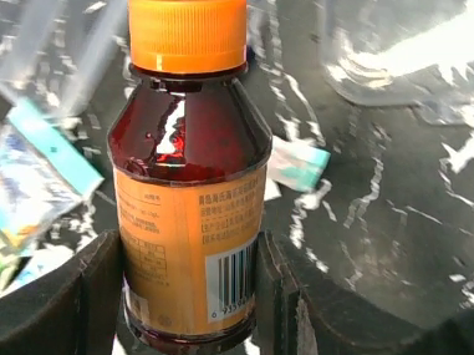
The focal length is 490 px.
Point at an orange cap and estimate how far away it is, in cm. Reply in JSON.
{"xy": [187, 30], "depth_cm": 10.7}
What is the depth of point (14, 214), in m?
0.344
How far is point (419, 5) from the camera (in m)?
0.245
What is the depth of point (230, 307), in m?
0.136
